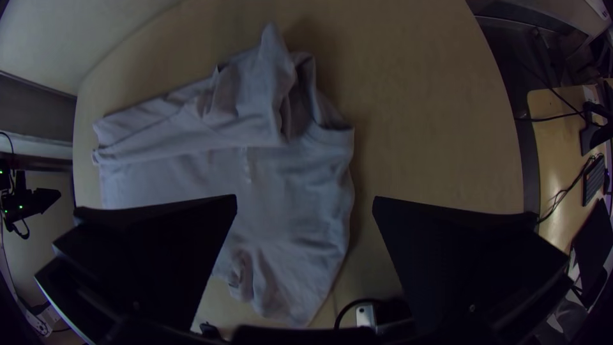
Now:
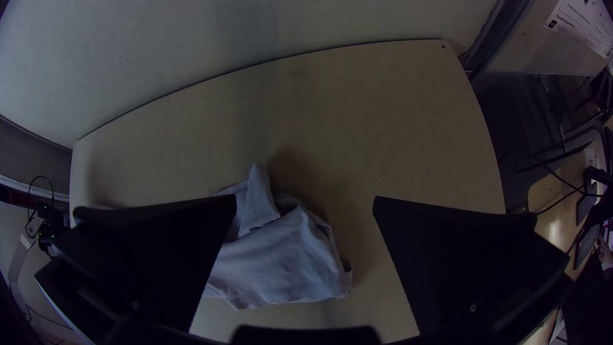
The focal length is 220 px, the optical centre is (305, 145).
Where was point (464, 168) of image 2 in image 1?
[452, 32]
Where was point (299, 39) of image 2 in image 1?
out of view
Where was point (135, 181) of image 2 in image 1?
[142, 78]
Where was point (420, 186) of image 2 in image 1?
[411, 38]
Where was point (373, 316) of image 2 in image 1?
[384, 170]
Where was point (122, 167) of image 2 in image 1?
[130, 72]
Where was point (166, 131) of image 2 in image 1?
[177, 28]
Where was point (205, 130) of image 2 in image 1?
[215, 15]
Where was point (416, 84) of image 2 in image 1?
out of view
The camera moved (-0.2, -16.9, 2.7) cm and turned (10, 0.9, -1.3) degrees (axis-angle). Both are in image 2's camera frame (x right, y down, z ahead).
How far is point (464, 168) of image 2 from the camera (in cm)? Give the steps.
Match in image 1: (452, 32)
Lens distortion: too large to triangulate
Depth by eye ~ 27.3 cm
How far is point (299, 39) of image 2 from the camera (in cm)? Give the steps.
Match in image 1: out of view, so can't triangulate
Depth by eye ~ 35.3 cm
